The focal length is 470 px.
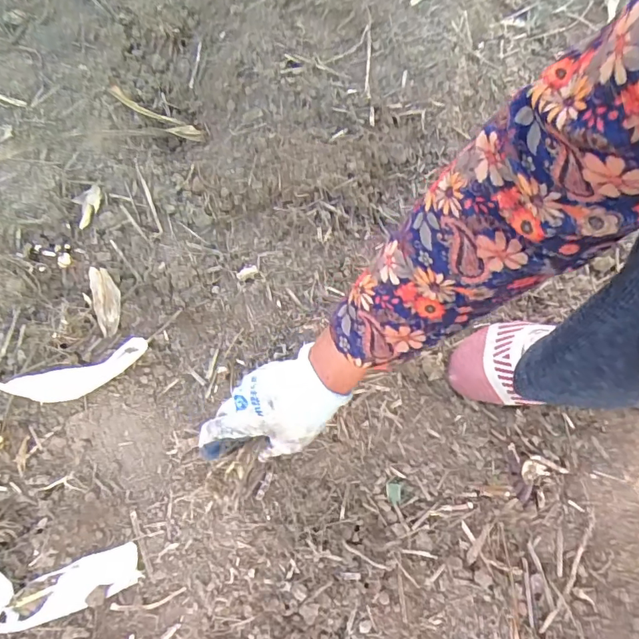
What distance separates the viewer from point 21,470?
476 mm

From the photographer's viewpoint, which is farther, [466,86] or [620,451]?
[466,86]

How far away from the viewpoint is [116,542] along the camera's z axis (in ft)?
1.424

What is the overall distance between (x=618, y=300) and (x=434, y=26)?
64.9cm

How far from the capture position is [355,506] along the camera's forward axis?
18.30 inches

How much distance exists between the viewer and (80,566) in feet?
1.415

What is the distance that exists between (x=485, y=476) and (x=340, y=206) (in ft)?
1.118

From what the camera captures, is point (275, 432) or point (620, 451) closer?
point (275, 432)

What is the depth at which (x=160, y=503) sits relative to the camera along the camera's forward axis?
17.57 inches

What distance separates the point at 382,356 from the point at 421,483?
0.629 ft

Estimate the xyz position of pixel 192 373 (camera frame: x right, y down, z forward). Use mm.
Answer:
(-139, 59, 512)

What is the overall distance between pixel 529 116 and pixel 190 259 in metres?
0.418

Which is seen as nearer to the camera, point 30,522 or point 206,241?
point 30,522

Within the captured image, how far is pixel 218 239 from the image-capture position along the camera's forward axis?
58.9 cm

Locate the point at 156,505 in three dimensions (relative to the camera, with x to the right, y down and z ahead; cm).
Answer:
(-15.6, 17.7, 44.6)

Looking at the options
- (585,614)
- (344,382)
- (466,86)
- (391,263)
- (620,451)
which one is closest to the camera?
(391,263)

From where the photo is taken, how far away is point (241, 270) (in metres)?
0.556

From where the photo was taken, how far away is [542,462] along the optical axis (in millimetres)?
472

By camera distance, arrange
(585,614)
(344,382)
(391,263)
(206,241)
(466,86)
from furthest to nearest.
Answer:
1. (466,86)
2. (206,241)
3. (585,614)
4. (344,382)
5. (391,263)

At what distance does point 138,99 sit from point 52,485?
0.553 metres

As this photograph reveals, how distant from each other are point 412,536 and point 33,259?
0.517m

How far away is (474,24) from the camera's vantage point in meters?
0.781

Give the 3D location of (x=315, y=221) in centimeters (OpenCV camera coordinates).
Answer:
(-0.5, -11.8, 56.9)
